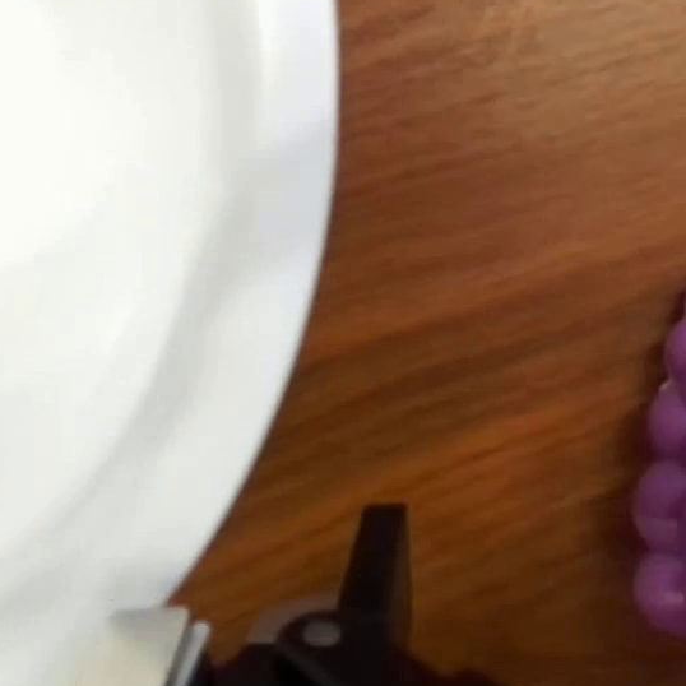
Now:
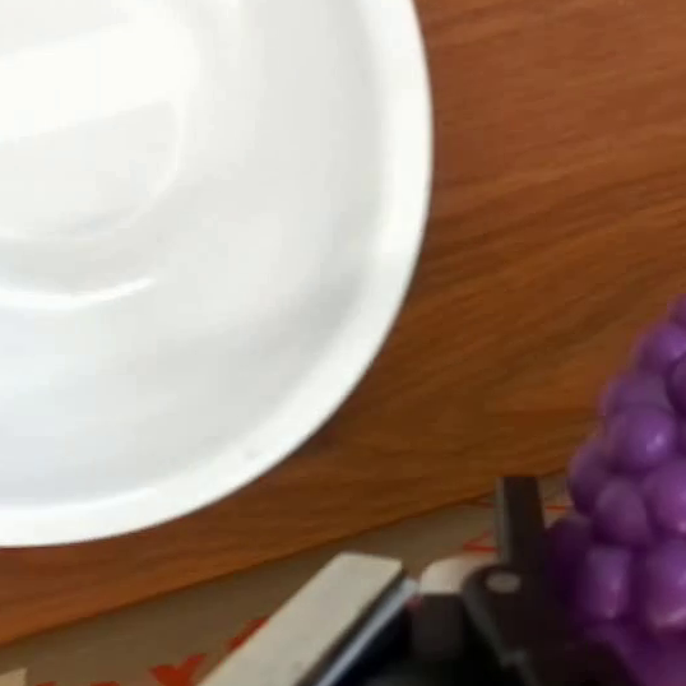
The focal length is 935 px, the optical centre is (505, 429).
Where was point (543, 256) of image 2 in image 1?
[614, 387]
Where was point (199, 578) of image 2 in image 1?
out of view
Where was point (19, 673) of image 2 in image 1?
out of view
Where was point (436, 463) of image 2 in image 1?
out of view
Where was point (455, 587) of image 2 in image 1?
on the gripper
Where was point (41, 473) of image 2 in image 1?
out of view
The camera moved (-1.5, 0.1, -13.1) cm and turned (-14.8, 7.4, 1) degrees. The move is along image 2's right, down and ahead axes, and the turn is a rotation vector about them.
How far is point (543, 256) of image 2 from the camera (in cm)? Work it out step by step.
Match in image 1: (614, 387)
Lens distortion: small
Without the rotation = (614, 387) rotated by (14.8, -7.4, -1) degrees = (491, 136)
Parallax in y = 136 - 256 = -120 px
Pixels from centre = 136 - 429 = -293 px
Depth = (focal length * move down - pixels from centre * move ahead) / parallax = (935 * 0.1 - (-293) * (-13.1)) / (-120) = (93.5 - 3838.3) / (-120) = -3744.8 / (-120) = 31.2 cm
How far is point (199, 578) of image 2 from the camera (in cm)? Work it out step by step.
Match in image 1: out of view, so can't triangulate
Estimated depth: about 34.3 cm
